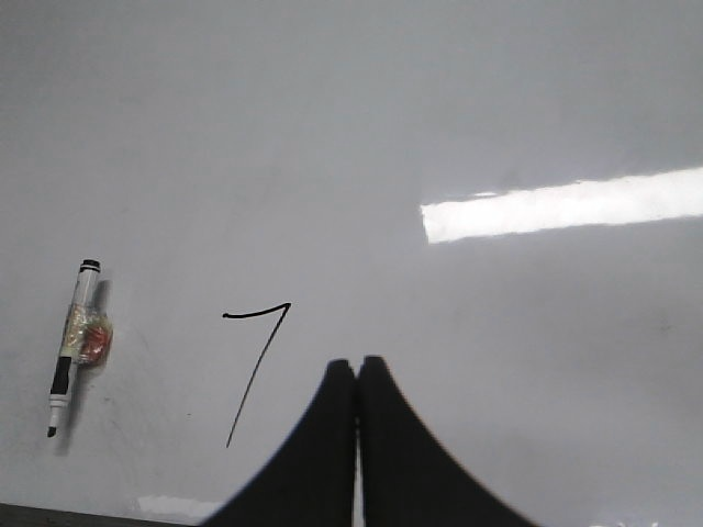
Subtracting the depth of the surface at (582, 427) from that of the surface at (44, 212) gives 221 mm.
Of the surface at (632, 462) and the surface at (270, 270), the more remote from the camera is the surface at (270, 270).
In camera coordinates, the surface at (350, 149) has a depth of 438 mm.
